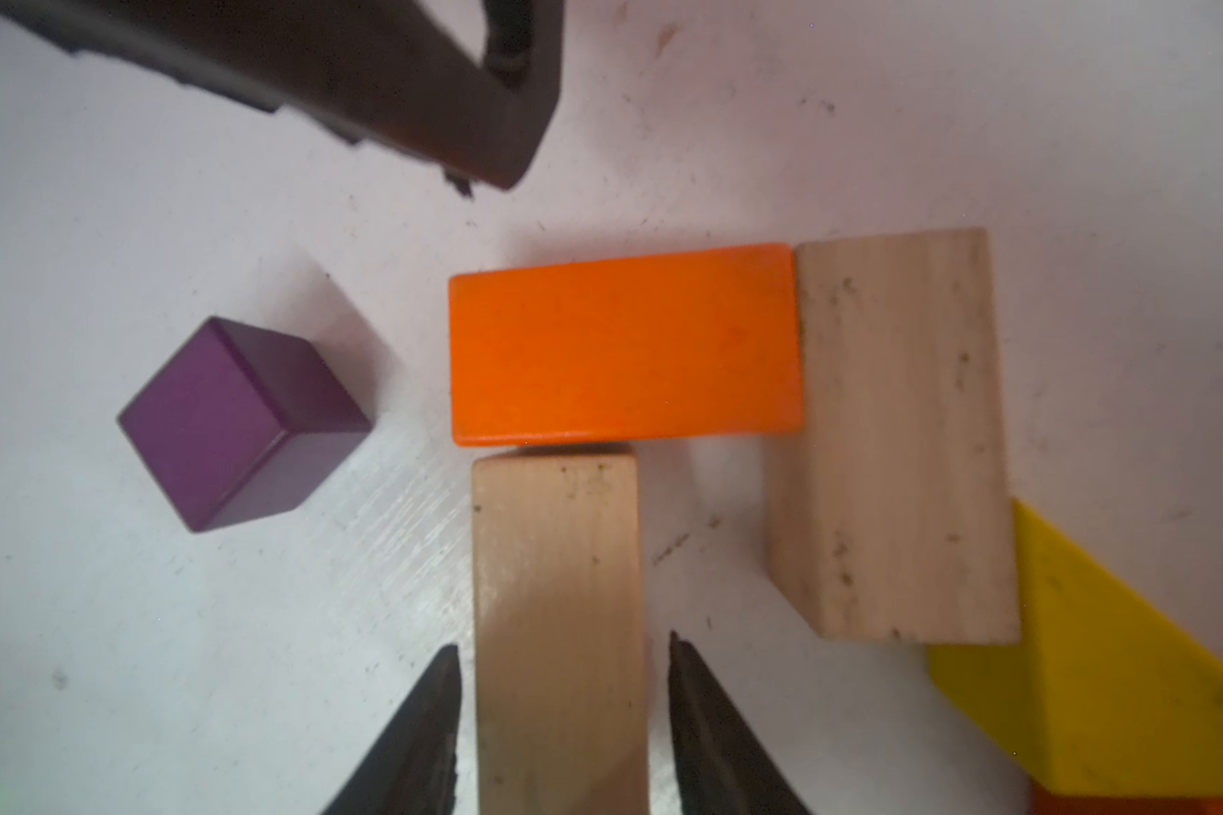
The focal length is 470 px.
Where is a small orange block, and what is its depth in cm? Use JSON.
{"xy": [646, 345], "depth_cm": 8.1}
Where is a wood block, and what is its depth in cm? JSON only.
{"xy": [561, 672], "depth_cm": 8.0}
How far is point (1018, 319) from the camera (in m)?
0.100
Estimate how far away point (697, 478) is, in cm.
10.7
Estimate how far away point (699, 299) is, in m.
0.080
